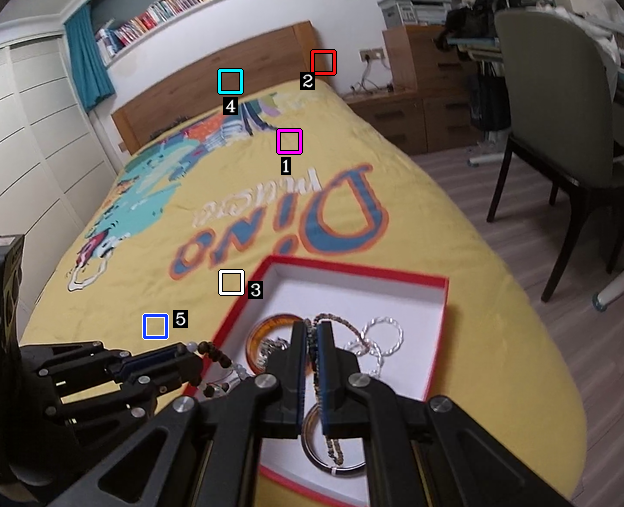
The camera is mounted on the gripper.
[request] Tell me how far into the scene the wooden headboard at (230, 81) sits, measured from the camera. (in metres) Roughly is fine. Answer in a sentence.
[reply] It's about 1.4 m away.
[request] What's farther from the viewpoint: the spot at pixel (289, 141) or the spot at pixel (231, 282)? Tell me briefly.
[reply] The spot at pixel (289, 141).
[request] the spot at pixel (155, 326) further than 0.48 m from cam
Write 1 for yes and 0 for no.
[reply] 0
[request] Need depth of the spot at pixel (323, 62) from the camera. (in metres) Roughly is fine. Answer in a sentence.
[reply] It's about 1.4 m away.
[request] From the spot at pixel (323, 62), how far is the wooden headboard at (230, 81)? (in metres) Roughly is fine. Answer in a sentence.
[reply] I get 0.6 m.
